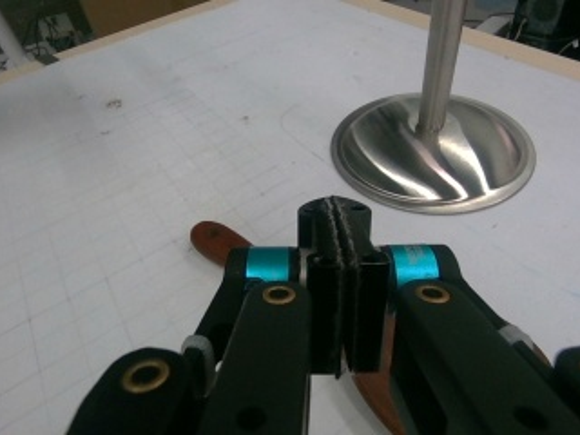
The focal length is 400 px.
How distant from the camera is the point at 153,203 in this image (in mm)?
296

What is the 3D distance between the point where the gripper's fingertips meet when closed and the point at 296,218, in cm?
15.4

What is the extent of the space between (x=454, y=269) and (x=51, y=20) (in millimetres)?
2667

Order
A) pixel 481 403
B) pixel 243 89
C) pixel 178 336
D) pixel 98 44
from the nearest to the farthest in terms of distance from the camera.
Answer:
pixel 481 403, pixel 178 336, pixel 243 89, pixel 98 44

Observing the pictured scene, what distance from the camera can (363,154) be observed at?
0.298m

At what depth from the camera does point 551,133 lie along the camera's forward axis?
29.7 centimetres

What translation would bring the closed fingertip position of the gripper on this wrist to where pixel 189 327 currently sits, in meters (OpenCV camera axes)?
(-0.065, 0.055, 0.107)

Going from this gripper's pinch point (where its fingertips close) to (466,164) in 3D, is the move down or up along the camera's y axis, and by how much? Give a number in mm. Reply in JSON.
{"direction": "up", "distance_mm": 44}

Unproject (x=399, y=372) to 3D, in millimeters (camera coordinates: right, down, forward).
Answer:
(20, 28, 72)

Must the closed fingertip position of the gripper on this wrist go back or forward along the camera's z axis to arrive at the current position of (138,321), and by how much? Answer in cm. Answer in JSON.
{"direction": "forward", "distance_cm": 11.4}

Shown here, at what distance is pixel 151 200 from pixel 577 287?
278 mm

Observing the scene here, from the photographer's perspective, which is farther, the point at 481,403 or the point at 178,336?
the point at 178,336

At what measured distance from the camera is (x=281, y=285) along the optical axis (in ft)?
0.233

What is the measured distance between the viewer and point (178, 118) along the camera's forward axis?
1.245 feet

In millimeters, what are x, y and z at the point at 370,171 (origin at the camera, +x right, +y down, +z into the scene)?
(58, -33, 284)

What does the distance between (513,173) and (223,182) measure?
0.205 metres

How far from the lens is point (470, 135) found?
0.960 ft

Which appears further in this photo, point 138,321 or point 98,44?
point 98,44

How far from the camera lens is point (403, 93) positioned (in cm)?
36.0

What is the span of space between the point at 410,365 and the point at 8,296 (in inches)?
10.82

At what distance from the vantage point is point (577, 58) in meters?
1.381

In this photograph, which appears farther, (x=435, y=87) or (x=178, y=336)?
(x=435, y=87)

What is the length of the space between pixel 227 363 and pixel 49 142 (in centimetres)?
40.7

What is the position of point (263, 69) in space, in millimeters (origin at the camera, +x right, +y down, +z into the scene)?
(-29, -161, 428)

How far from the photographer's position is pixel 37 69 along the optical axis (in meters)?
0.528

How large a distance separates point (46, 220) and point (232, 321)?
0.941 ft

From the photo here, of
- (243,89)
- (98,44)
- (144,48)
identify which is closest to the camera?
(243,89)
